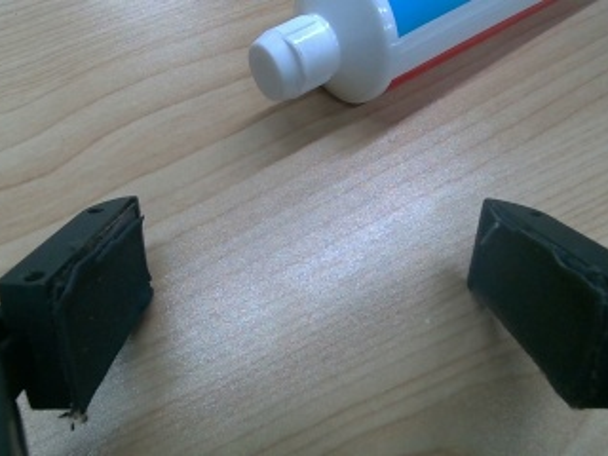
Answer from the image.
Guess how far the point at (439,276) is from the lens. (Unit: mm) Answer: Roughly 111 mm.
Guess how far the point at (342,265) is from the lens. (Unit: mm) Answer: Roughly 110 mm.
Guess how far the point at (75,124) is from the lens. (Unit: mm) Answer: Roughly 121 mm.
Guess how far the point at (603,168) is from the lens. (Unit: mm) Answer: Roughly 128 mm.
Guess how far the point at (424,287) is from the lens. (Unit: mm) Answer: Roughly 109 mm.
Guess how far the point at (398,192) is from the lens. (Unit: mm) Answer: Roughly 120 mm.
